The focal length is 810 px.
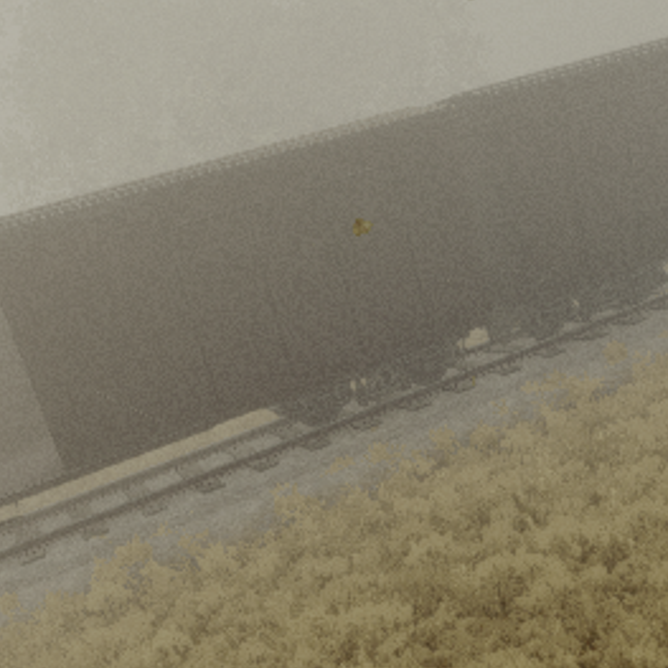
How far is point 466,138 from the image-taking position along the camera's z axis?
1604 cm

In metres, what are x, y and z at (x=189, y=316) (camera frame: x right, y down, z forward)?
(-2.26, -0.20, 12.69)

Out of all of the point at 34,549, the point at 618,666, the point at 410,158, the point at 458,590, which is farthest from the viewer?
the point at 410,158

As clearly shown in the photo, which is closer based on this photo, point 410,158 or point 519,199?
point 410,158

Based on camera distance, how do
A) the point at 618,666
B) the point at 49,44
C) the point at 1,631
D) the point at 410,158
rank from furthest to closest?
the point at 49,44 > the point at 410,158 > the point at 1,631 > the point at 618,666

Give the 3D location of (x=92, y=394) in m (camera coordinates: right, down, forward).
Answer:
(-3.64, 0.96, 12.05)

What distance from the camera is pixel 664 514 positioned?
9.04 metres

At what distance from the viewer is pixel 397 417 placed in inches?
582

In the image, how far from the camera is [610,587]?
324 inches

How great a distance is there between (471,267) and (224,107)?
17279 mm

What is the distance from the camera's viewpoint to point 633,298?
17636mm

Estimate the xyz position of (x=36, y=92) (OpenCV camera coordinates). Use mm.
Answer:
(-10550, -8218, 30092)

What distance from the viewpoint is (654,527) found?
9.10 meters

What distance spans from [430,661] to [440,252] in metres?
8.12

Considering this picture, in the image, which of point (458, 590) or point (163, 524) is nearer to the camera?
point (458, 590)

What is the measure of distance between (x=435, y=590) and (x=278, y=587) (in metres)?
2.71

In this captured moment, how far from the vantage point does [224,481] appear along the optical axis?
44.9 ft

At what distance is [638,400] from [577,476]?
255 centimetres

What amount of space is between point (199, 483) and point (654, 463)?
23.6 feet

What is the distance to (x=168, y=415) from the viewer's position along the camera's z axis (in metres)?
12.6

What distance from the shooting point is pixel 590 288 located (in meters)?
16.6

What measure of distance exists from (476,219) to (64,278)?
8117mm

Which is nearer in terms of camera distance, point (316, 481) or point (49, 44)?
point (316, 481)
